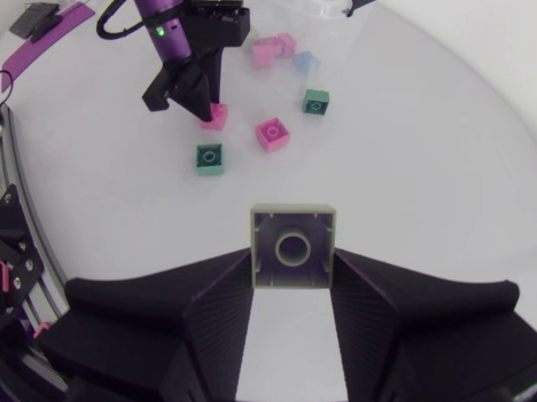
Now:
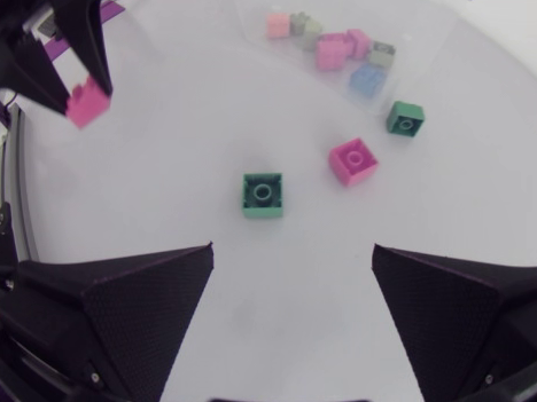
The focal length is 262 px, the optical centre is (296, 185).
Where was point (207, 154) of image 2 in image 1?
[170, 133]
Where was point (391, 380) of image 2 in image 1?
[308, 292]
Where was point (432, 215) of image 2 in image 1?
[334, 171]
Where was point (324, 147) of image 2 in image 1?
[252, 124]
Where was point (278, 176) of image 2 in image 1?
[219, 145]
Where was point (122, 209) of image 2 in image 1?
[109, 177]
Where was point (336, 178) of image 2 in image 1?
[261, 145]
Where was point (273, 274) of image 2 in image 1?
[217, 212]
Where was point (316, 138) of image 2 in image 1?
[247, 118]
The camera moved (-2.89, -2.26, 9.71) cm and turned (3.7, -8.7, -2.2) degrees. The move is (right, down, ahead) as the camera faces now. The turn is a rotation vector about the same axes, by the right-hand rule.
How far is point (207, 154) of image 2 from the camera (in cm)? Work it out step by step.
Same point in image 1: (170, 133)
Lens distortion: too large to triangulate
Estimated depth ~ 24.2 cm
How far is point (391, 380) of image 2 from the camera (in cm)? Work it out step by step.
Same point in image 1: (308, 292)
Lens distortion: too large to triangulate
Estimated depth ~ 15.4 cm
